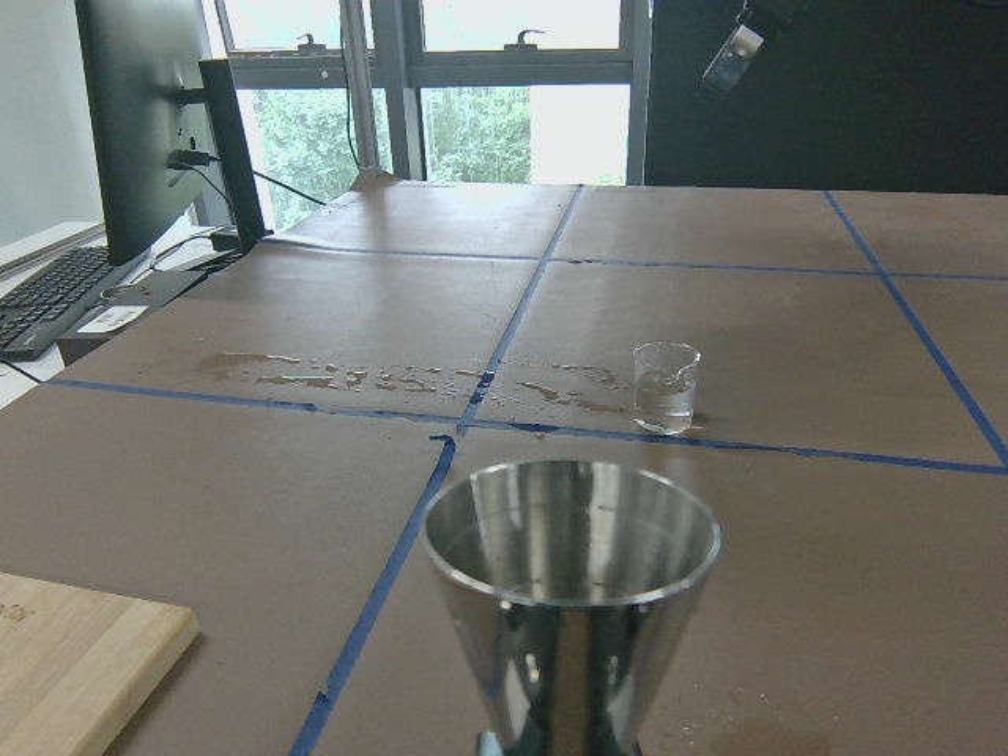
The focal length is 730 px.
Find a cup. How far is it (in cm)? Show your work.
Position in the image: (655, 408)
Edges: (635, 388), (695, 388)
Apparent span = 695 − 635 = 60 px
Physical span ≈ 4.5 cm
Distance = focal length × physical span / apparent span = 730 × 4.5 / 60 = 54.8 cm
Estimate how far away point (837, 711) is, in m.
0.347
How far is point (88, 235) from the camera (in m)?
1.413
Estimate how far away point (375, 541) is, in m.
0.465
